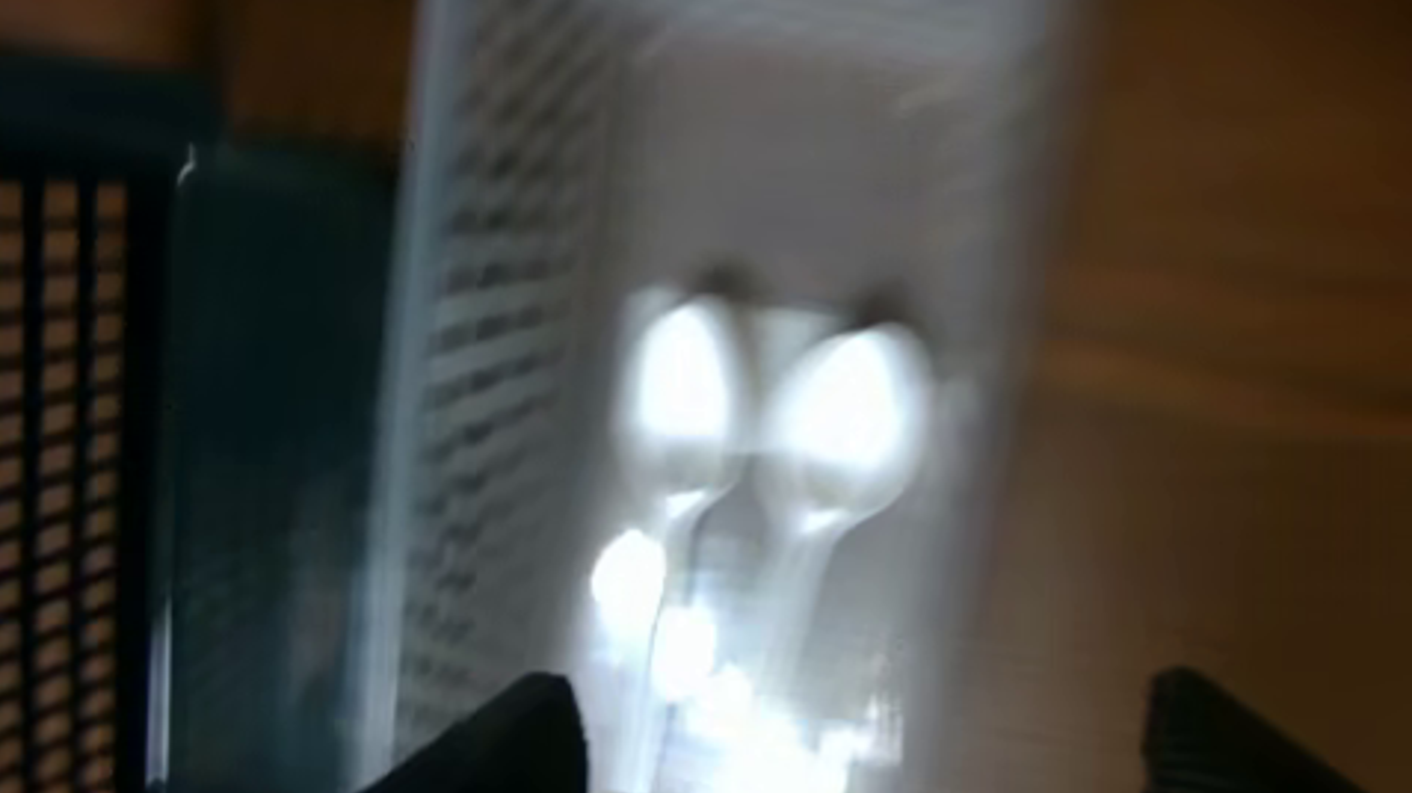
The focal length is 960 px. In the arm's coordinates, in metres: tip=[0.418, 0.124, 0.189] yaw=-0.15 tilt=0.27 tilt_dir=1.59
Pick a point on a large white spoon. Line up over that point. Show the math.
Large white spoon: at (845, 427)
Spot straight below the gripper: (880, 410)
Gap right in the image ≈ -0.010 m
Gap up in the image ≈ -0.006 m
Image right, in the arm's axes = (cos(yaw), sin(yaw)) = (cos(-0.15), sin(-0.15)) = (0.989, -0.149)
Image up, in the arm's axes = (-sin(yaw), cos(yaw)) = (0.149, 0.989)
Move = gap right × image right + gap up × image up = -0.010 × (0.989, -0.149) + (-0.006) × (0.149, 0.989) = (-0.011, -0.004) m
Goal = tip + move = (0.418, 0.124) + (-0.011, -0.004) = (0.407, 0.120) m
Distance to move = √((-0.011)² + (-0.004)²) = 0.012 m
Lined up before the move (within 0.02 m)? 0.012 < 0.02, so yes
